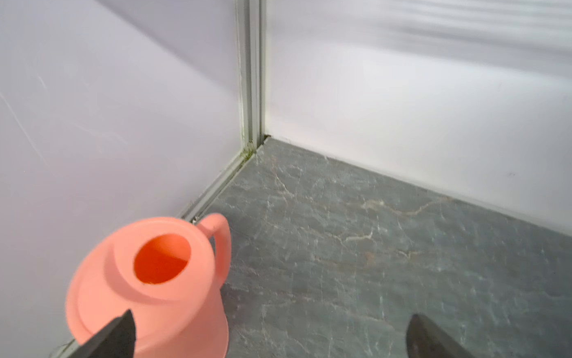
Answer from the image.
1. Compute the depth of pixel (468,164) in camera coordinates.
41.8 cm.
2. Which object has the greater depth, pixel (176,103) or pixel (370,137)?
Pixel (370,137).
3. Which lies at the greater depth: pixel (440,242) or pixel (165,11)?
Pixel (440,242) is further.
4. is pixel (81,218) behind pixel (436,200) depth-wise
Nope
